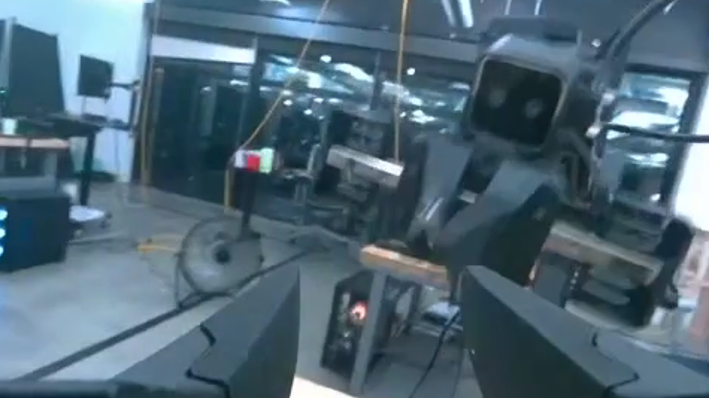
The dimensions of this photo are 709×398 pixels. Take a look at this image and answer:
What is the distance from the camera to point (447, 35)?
452.3cm

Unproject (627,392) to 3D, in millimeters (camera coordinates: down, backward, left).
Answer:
(23, -57, -32)

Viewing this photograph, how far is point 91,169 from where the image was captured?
14.140 feet

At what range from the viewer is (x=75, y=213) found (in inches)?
152.29

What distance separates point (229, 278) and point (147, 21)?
361.3 cm

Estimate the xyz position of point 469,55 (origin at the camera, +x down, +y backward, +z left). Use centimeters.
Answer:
(-132.3, -449.2, -105.9)

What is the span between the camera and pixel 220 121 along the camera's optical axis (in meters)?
5.170

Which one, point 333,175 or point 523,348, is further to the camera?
point 333,175

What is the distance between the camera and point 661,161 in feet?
13.007

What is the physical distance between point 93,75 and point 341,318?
2.959 meters

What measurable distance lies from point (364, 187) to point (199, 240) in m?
3.052

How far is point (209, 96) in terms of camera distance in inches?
203.24

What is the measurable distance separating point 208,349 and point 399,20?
492.0 cm

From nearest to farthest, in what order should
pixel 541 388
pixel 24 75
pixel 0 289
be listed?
pixel 541 388
pixel 0 289
pixel 24 75

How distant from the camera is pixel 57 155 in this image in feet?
11.595

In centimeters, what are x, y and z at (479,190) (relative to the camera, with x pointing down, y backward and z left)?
(-0.4, -24.1, -6.2)

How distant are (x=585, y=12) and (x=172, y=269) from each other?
4.072m

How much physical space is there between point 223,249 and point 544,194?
3.169 metres

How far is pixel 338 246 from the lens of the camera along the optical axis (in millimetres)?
4838

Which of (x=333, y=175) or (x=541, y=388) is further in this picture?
(x=333, y=175)

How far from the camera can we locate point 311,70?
494.4cm

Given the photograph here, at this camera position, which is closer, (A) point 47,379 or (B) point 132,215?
(A) point 47,379

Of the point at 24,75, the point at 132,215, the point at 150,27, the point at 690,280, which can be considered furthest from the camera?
the point at 150,27
